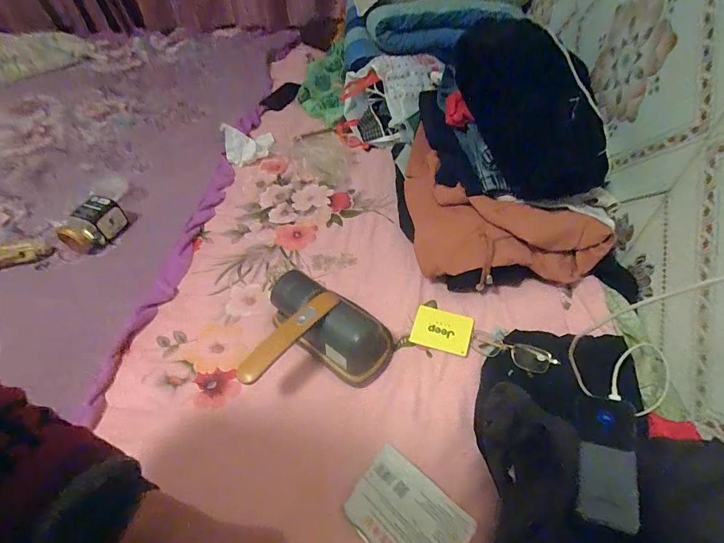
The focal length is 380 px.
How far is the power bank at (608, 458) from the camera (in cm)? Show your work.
Edge pixels: (608, 399), (608, 528)
Actual size ≈ 13.1 cm
Apparent size = 528 - 399 = 129 px
Depth = focal length × actual size / apparent size = 380 × 13.1 / 129 = 38.6 cm
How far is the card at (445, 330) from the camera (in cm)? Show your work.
Edge pixels: (412, 323), (471, 338)
Actual size ≈ 9.5 cm
Apparent size = √((471 - 412)² + (338 - 323)²) = 61 px
Depth = focal length × actual size / apparent size = 380 × 9.5 / 61 = 59.2 cm
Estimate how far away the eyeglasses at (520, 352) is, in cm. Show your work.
Edge pixels: (473, 333), (558, 364)
Actual size ≈ 13.0 cm
Apparent size = √((558 - 473)² + (364 - 333)²) = 90 px
Depth = focal length × actual size / apparent size = 380 × 13.0 / 90 = 54.9 cm
